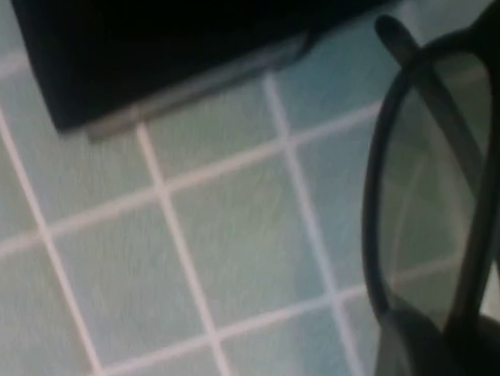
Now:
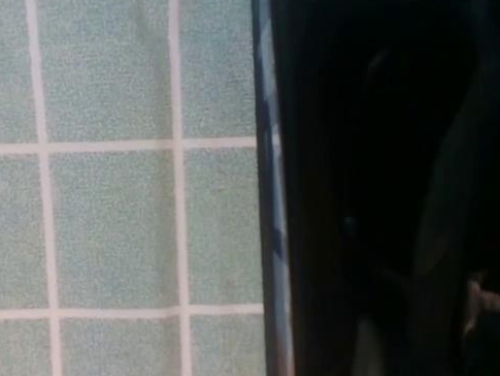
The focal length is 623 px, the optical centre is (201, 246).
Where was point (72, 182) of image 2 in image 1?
out of view
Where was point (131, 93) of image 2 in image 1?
out of view
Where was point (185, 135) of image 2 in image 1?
out of view
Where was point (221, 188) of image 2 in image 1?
out of view
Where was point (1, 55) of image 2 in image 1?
out of view
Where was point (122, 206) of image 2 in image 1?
out of view
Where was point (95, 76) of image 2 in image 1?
out of view
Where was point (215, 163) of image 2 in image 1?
out of view
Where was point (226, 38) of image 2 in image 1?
out of view
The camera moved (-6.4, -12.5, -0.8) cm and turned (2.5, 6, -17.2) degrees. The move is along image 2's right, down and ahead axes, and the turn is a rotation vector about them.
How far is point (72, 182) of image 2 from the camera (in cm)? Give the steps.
In image 1: out of view, so can't triangulate
Estimated depth ≈ 20.7 cm
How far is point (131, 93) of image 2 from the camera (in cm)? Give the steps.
In image 1: out of view, so can't triangulate
Estimated depth ≈ 20.4 cm
